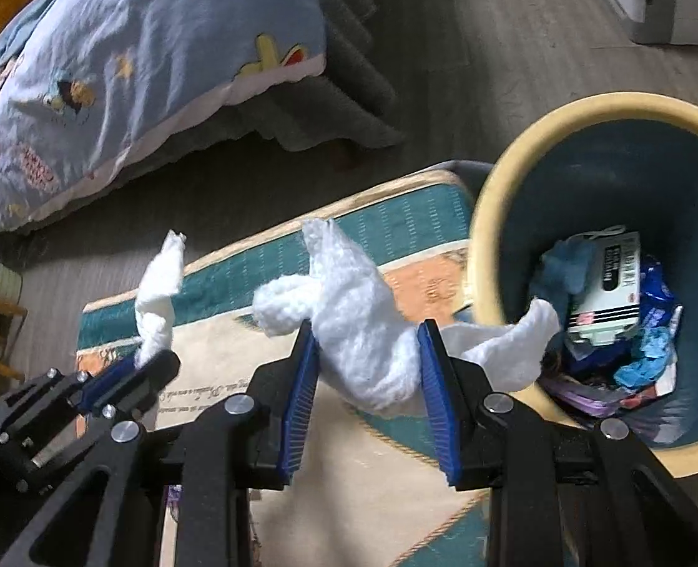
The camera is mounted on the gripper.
I want to know how far the spot at pixel (529,173) is from the camera. Give it in centimetres. Return JSON.
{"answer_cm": 23.4}

When you look at this picture and think about how far things are from the camera, which would you say is nearer, the box at pixel (609,294) or the fluffy white paper towel at pixel (362,325)? Return JSON.
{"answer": "fluffy white paper towel"}

what is distance between the spot at pixel (582,296) and the box at pixel (609,294)
Give it in centimetres. Return JSON.
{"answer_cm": 2.8}

Camera distance of the spot at pixel (661,198) in centimetres? Return JSON.
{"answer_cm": 25.9}

Does the spot at pixel (665,308) fall at a range of less than 50 cm from the camera? Return JSON.
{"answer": true}

So how much further back is the spot at pixel (346,443) than the spot at pixel (364,281), then in centimetres? Return JSON.
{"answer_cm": 12.2}

Please report the distance between the lens and the spot at pixel (582,296). Give it in centimetres. Return JSON.
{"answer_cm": 32.8}

